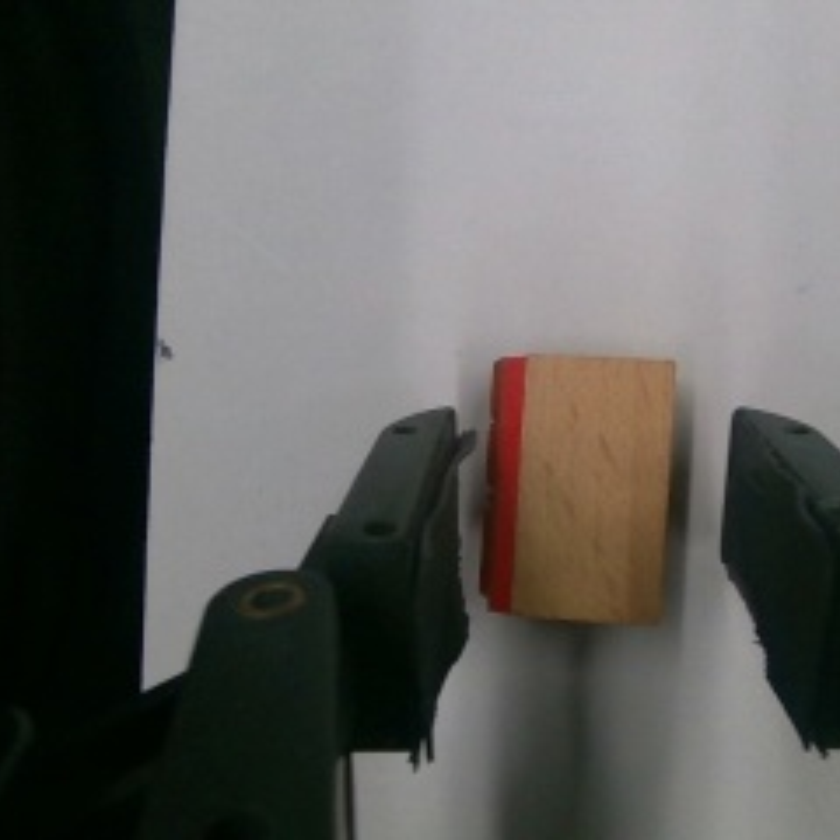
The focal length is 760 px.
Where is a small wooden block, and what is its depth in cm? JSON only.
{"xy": [582, 488], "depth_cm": 10.2}
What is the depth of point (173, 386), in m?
0.12
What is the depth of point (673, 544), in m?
0.12
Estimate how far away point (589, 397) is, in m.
0.10
